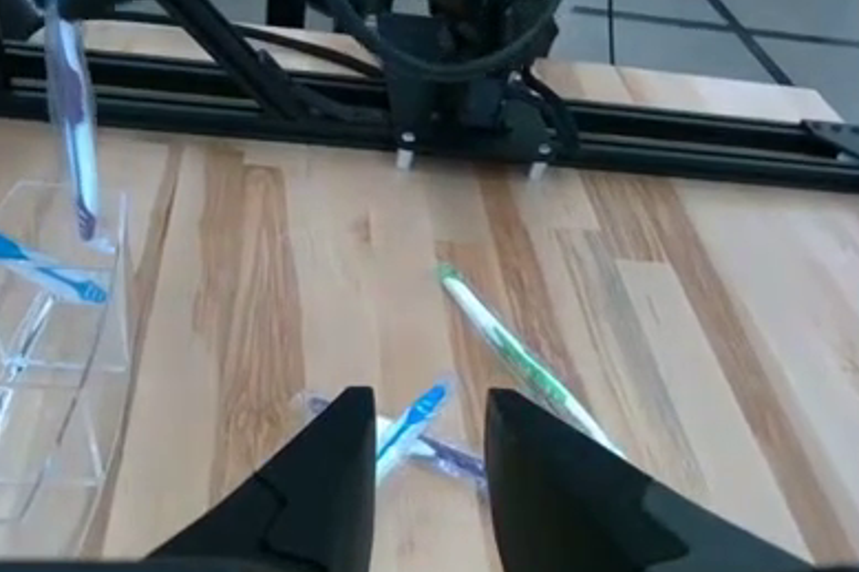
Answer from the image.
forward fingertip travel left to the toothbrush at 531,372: 28.1 centimetres.
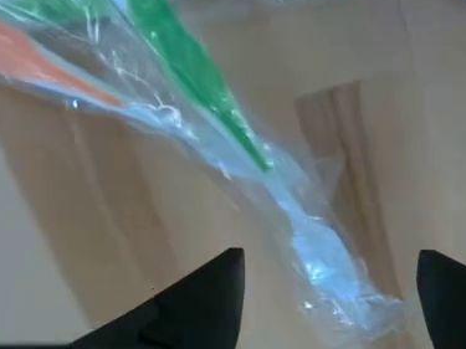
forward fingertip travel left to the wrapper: 2.8 centimetres.
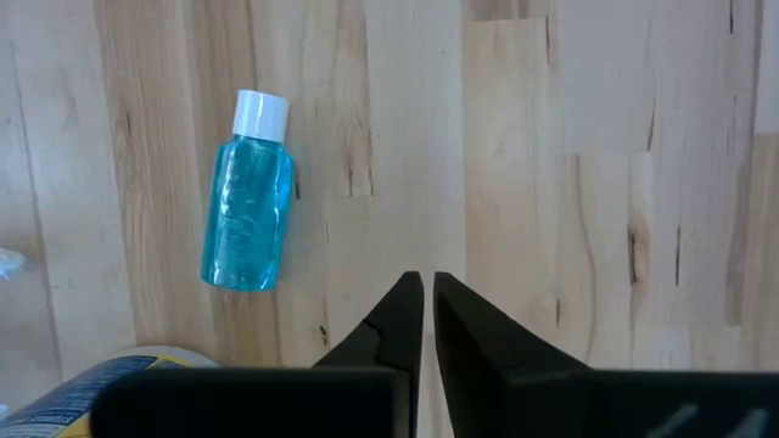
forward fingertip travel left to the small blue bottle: 7.5 centimetres.
